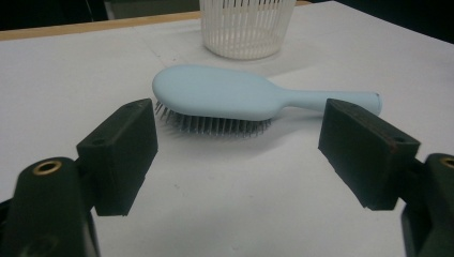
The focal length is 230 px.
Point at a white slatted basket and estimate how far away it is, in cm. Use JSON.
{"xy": [246, 28], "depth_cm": 29.7}
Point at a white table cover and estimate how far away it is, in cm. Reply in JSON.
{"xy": [225, 197], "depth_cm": 17.4}
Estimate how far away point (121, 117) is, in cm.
8.7
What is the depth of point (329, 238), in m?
0.16
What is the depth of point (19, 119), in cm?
21.4
